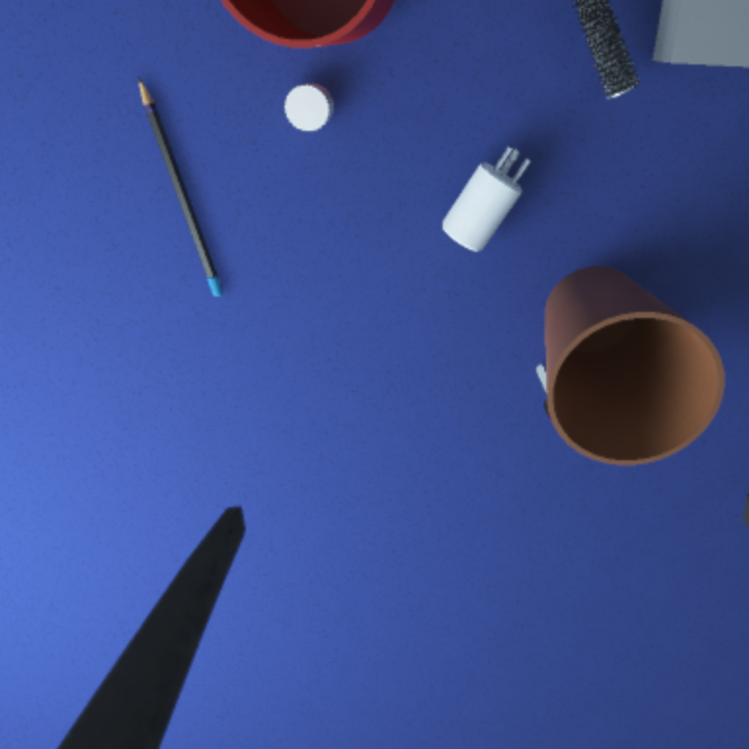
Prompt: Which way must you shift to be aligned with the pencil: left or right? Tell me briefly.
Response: The answer is left.

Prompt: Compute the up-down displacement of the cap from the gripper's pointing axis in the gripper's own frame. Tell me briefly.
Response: Nudge it 0.058 meters up.

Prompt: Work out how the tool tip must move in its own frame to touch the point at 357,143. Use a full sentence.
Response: The point at 357,143 is 0.058 meters to the left, 0.035 meters up and 0.300 meters forward.

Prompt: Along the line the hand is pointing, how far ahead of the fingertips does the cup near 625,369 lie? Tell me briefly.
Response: Still 0.267 meters.

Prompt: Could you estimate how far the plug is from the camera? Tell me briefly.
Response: 0.381 meters from the camera.

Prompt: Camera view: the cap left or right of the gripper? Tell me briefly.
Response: Hmm, left.

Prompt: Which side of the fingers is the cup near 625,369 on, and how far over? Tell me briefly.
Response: 0.111 meters to the right, roughly.

